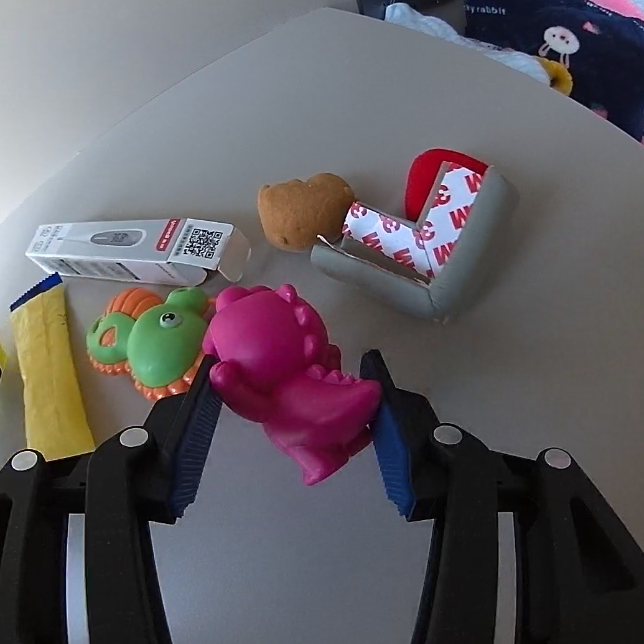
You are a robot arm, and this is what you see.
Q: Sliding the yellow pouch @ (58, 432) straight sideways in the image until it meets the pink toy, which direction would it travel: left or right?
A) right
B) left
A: A) right
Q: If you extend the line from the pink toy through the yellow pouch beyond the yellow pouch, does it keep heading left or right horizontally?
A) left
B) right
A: A) left
